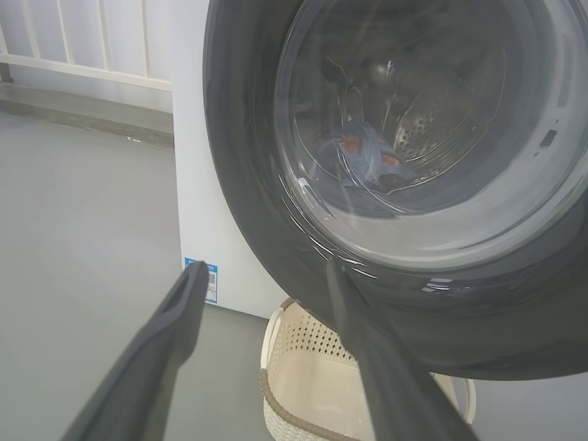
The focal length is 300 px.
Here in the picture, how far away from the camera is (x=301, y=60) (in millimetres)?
381

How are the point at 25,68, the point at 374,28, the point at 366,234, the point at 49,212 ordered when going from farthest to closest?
1. the point at 25,68
2. the point at 49,212
3. the point at 366,234
4. the point at 374,28

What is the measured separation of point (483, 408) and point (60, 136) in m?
1.65

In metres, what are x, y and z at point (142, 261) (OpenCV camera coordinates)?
(-0.381, 0.105, 0.726)

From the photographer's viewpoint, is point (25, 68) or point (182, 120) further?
point (25, 68)

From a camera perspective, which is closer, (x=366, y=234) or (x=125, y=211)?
(x=366, y=234)

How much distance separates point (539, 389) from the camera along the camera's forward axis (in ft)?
2.04

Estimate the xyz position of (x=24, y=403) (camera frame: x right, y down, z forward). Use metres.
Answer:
(-0.425, 0.288, 0.414)

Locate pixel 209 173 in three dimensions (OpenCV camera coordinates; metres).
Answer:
(-0.131, -0.073, 0.465)

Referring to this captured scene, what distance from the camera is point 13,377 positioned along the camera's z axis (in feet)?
1.45

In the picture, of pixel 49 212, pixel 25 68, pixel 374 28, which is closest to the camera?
pixel 374 28

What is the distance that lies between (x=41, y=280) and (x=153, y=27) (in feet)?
2.99

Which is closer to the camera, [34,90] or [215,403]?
[215,403]

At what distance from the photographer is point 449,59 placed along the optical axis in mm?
360

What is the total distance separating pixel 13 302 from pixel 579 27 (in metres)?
0.99

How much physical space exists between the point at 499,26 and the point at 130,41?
3.887 ft

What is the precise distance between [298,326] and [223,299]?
0.555ft

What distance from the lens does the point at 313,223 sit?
1.480 ft

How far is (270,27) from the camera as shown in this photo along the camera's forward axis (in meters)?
0.34

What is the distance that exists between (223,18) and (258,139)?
0.463ft

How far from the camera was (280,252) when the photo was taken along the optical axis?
46.4 cm

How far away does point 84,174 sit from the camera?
3.193 feet

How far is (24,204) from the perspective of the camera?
800mm
